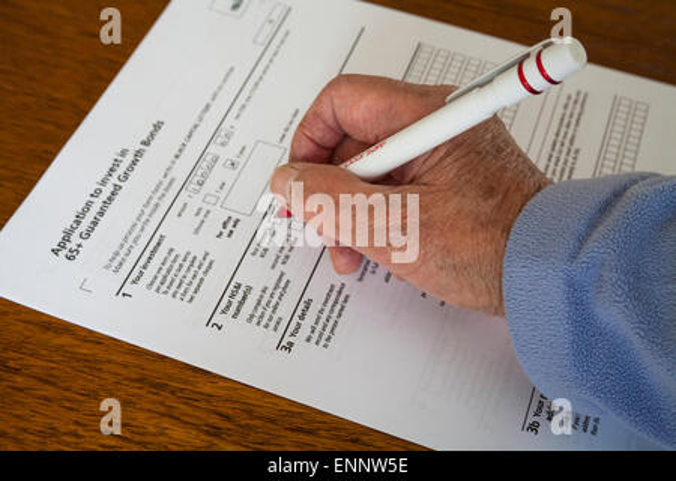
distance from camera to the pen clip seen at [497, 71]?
356 mm
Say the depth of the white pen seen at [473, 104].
359 mm
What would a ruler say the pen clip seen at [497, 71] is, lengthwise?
47 mm
